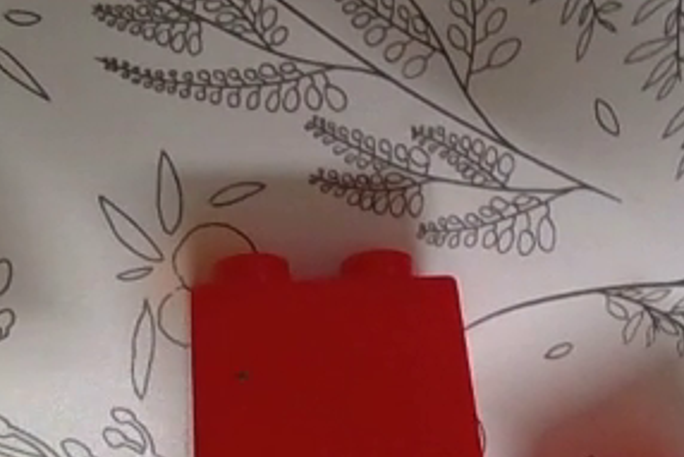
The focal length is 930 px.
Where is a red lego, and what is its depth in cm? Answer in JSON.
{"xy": [333, 407], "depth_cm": 10.3}
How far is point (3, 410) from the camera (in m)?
0.118
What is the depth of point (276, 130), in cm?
11.5
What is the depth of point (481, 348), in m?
0.129
